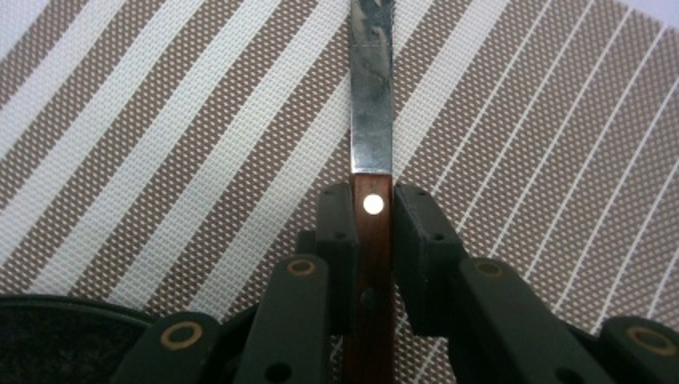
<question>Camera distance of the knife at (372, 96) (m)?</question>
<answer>0.097</answer>
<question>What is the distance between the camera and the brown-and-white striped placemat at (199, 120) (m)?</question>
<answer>0.117</answer>
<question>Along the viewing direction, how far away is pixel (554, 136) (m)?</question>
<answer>0.119</answer>
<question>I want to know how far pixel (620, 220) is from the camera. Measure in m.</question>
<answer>0.116</answer>
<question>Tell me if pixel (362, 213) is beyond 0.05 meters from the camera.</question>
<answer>Yes</answer>
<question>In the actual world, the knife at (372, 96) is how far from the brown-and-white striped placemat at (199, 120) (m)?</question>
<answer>0.060</answer>
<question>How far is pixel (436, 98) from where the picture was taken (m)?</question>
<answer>0.120</answer>
